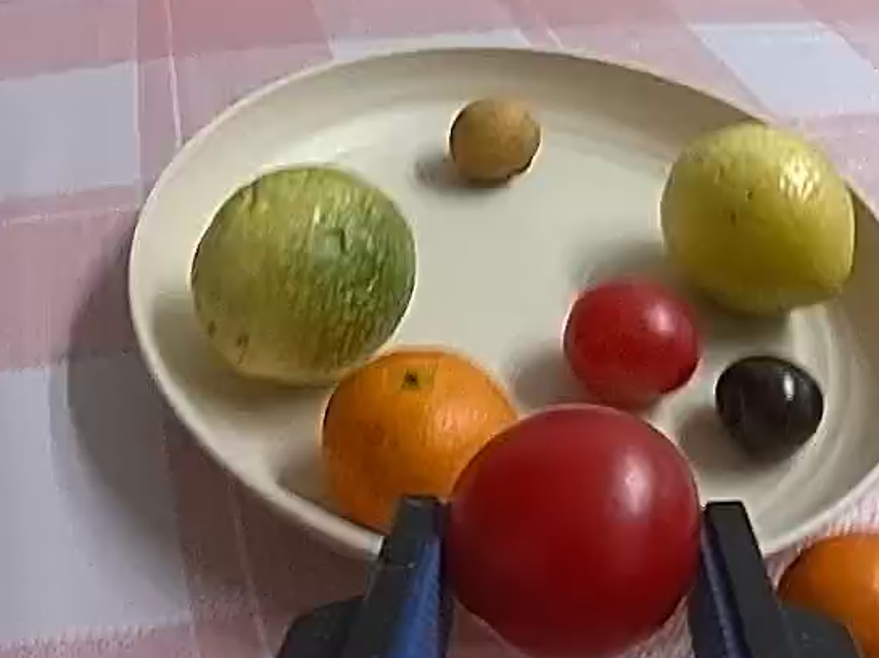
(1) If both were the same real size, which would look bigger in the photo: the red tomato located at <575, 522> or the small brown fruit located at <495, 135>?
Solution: the red tomato
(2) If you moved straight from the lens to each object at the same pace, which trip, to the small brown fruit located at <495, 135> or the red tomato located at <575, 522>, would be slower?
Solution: the small brown fruit
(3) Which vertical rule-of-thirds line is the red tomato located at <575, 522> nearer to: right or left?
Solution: right
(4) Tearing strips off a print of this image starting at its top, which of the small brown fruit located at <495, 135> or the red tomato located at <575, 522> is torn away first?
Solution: the small brown fruit
